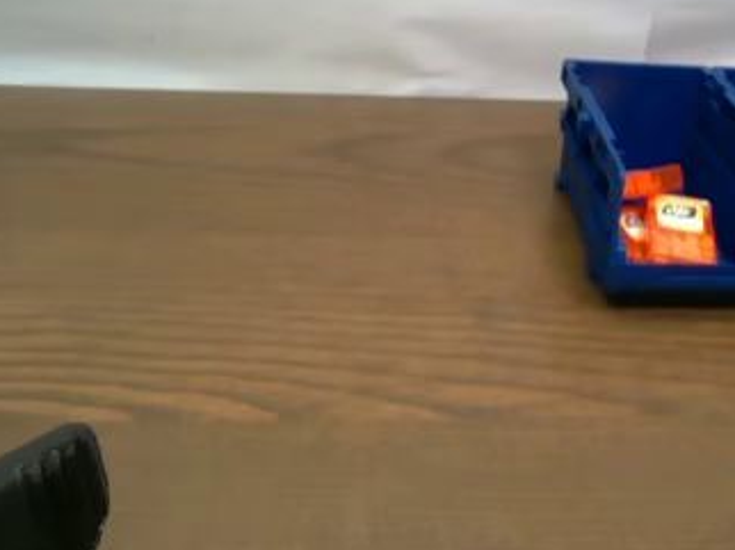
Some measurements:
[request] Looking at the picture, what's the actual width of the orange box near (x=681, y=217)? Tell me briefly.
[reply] About 0.036 m, judging by the image.
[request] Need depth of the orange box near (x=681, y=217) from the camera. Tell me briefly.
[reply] Close to 0.413 m.
